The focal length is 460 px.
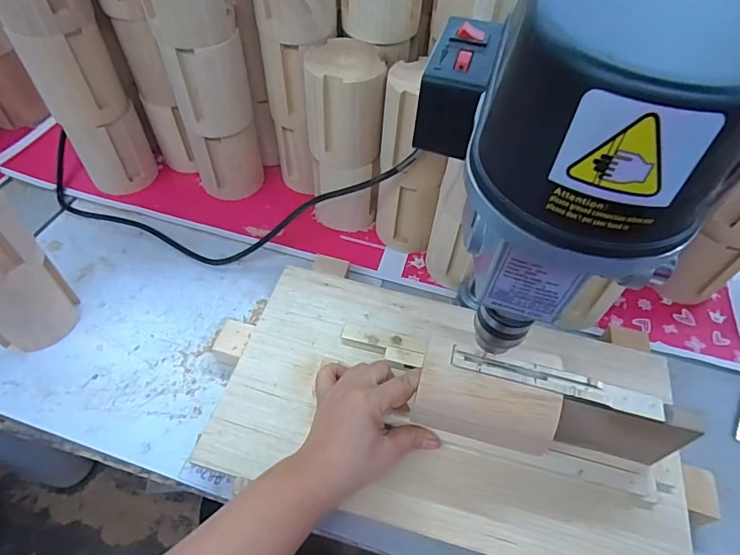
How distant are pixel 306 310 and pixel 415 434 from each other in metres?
0.164

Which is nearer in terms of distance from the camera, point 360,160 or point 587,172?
point 587,172

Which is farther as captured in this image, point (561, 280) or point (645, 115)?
point (561, 280)

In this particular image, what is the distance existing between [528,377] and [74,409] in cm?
39.4

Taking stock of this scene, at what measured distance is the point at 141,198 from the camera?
1.938ft

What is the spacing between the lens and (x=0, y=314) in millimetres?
406

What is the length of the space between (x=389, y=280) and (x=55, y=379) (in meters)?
0.345

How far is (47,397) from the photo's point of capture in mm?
421

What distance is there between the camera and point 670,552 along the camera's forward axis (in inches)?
13.43

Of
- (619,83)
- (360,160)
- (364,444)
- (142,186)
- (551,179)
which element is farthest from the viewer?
(142,186)

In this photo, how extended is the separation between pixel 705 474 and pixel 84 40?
694 millimetres

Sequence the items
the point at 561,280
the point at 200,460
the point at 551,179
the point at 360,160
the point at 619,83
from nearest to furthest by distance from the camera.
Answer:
the point at 619,83 → the point at 551,179 → the point at 561,280 → the point at 200,460 → the point at 360,160

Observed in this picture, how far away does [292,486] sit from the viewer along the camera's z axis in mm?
312

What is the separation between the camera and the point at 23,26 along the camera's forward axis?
0.434m

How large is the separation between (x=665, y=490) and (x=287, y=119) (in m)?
0.507

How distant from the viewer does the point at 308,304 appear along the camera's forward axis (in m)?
0.461

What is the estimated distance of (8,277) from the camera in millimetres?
389

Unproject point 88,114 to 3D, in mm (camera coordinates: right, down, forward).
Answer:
(-306, -178, 498)

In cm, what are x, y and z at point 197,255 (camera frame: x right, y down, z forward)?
(-20.0, -2.6, 53.2)

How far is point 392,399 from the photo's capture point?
34.3cm

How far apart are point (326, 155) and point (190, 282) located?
0.206 meters

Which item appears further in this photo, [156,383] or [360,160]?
[360,160]

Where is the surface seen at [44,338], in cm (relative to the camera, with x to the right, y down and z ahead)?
(-31.6, 5.9, 44.5)
